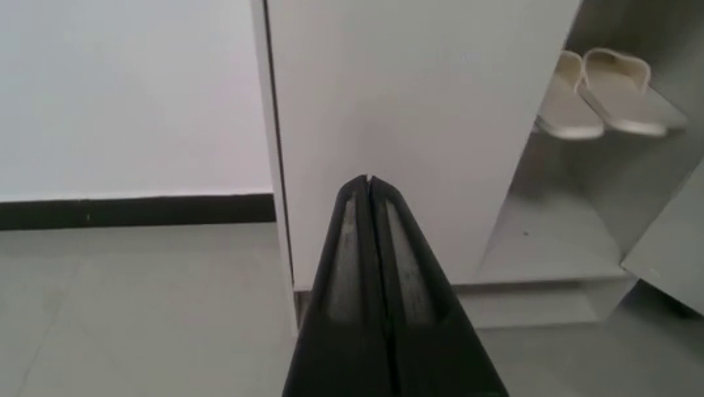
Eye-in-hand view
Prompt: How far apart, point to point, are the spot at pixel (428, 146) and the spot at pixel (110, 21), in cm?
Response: 44.8

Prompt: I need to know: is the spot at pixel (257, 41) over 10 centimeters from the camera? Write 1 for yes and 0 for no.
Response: 1

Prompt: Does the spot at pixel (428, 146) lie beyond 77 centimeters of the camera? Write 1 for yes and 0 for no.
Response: 0

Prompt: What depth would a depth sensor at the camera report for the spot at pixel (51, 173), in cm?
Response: 68.9

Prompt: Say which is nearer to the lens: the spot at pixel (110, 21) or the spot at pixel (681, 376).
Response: spot at pixel (110, 21)

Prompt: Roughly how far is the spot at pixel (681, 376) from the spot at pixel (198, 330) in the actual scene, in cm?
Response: 71.5

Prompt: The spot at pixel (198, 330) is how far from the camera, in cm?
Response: 64.0

